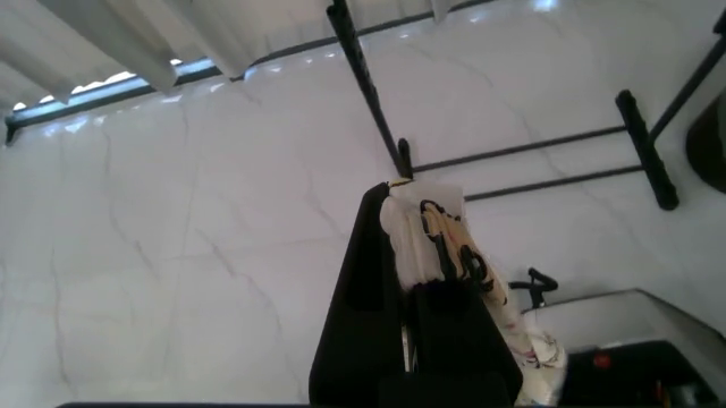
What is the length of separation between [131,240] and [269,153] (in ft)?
2.223

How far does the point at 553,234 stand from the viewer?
1.085 metres

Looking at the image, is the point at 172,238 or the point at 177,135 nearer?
the point at 172,238

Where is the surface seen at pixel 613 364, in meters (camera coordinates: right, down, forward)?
(0.497, 0.312, 0.720)

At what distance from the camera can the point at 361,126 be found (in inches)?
56.43

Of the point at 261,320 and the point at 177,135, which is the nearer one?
the point at 261,320

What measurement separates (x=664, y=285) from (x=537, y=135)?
21.86 inches

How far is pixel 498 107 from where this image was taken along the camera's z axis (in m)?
1.300

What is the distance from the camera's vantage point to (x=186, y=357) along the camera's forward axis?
124.5cm

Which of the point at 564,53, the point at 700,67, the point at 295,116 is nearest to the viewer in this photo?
the point at 700,67

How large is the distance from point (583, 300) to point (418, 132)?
2.596 feet

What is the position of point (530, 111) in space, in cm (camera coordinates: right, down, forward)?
(58.3, -32.5, 126.1)

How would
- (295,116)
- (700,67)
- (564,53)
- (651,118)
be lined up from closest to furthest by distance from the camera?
1. (700,67)
2. (651,118)
3. (564,53)
4. (295,116)

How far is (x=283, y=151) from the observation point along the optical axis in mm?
1485

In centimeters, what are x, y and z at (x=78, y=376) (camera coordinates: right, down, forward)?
(-102.2, 62.0, 132.7)

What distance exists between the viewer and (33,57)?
1750 millimetres

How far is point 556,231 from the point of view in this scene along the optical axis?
3.564 ft

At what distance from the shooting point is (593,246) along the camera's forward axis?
3.423 ft

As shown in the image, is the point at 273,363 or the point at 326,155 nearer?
the point at 273,363

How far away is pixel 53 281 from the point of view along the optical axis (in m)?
1.532

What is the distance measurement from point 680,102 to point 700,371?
612 millimetres

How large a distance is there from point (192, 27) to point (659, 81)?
66.04 inches

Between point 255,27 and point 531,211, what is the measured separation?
1.332 meters
